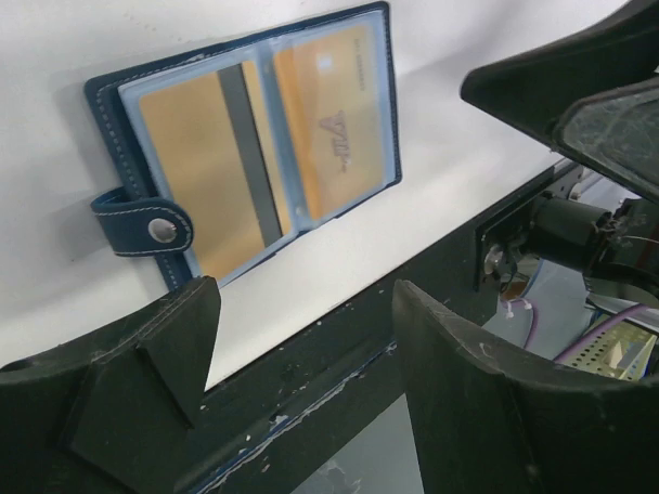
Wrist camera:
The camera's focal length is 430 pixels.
### How distant is the card holder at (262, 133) from the gripper fingertips? Roughly is fine.
76 millimetres away.

### the gold card at (327, 79) less than 70 millimetres from the end effector fingertips
no

